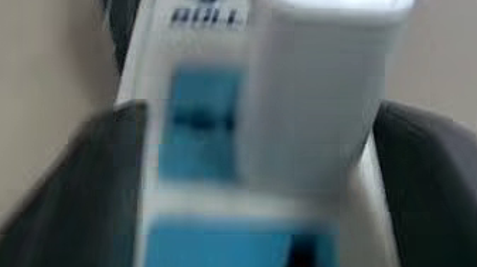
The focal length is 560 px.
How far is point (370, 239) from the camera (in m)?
0.099
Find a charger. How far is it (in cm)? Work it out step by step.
Pixel: (316, 61)
Endpoints: (250, 30), (391, 44)
Apparent size = √((391 - 250)² + (44 - 30)²) = 142 px
Actual size ≈ 2.1 cm
Depth = focal length · actual size / apparent size = 560 · 2.1 / 142 = 8.3 cm
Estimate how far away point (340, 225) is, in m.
0.102
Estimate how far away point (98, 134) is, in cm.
8.9
